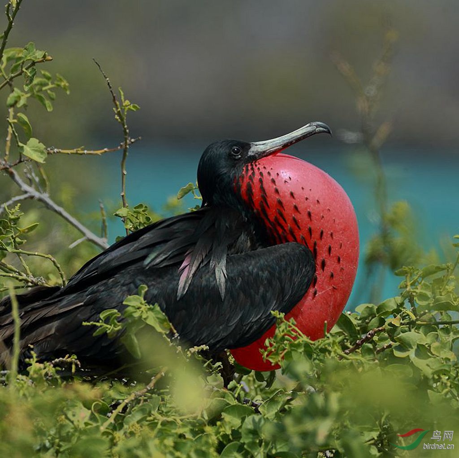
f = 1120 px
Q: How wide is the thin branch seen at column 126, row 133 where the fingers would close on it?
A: About 0.7 centimeters, judging by the image.
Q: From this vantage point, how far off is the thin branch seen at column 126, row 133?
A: I'd estimate 146.6 centimeters.
